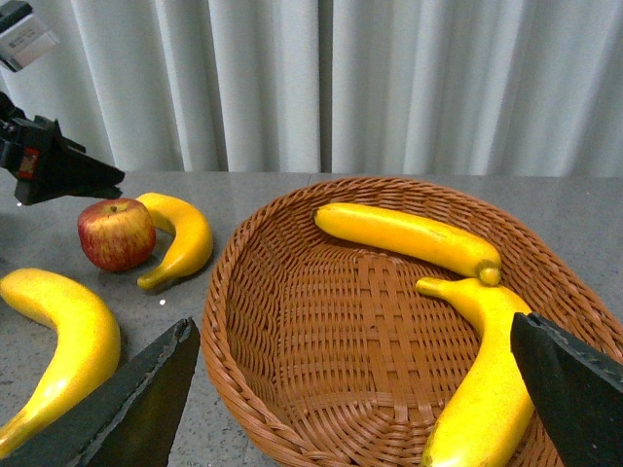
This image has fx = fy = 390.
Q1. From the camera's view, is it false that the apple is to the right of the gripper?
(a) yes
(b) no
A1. a

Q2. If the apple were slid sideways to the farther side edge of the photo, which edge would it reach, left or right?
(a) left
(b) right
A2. b

